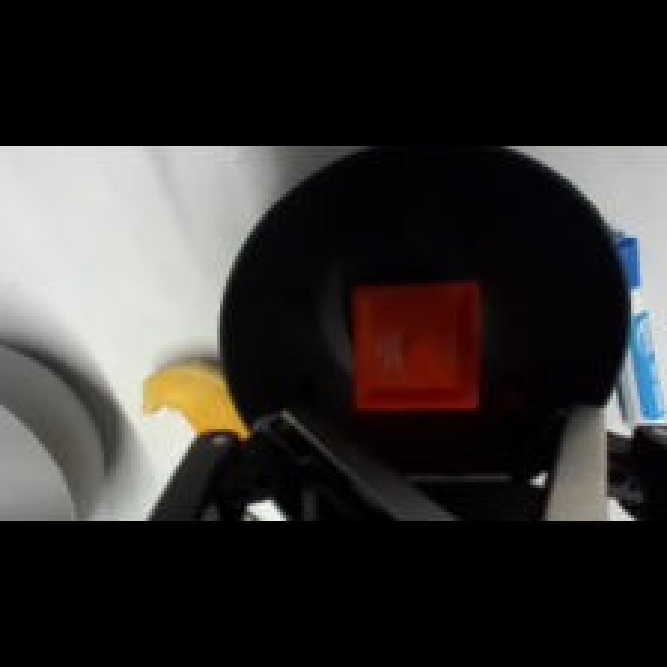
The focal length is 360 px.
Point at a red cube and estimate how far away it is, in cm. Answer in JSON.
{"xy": [418, 346], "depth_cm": 16.5}
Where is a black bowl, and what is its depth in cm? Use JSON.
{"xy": [284, 299], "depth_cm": 18.3}
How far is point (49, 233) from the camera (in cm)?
20.5
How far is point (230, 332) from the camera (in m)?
0.155
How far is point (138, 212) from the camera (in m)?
0.198
